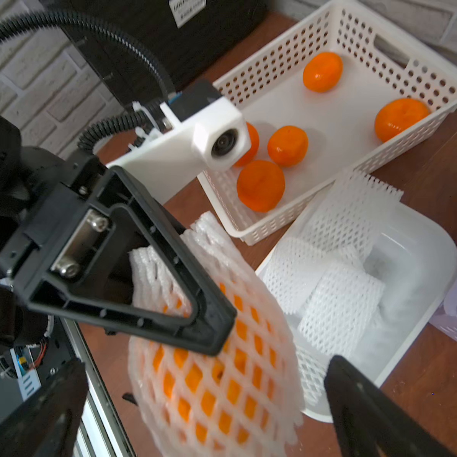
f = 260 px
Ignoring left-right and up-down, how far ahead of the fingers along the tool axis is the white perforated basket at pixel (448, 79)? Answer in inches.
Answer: About 11.8 in.
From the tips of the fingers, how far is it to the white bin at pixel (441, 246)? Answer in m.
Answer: Around 0.318 m to the white bin at pixel (441, 246).
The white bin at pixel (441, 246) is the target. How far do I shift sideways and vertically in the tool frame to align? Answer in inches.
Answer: The in-plane displacement from the gripper axis to the white bin at pixel (441, 246) amounts to 10.0 in right and 2.2 in down.
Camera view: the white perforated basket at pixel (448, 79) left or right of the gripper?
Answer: Right, no doubt.
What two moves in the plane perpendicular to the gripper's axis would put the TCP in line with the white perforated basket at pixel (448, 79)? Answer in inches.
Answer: The alignment correction needed for the white perforated basket at pixel (448, 79) in the gripper's frame is 11.7 in right and 3.8 in up.
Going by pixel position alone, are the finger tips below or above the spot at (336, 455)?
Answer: In the camera image, the finger tips are above the spot at (336, 455).
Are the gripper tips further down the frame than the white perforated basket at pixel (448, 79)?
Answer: Yes.
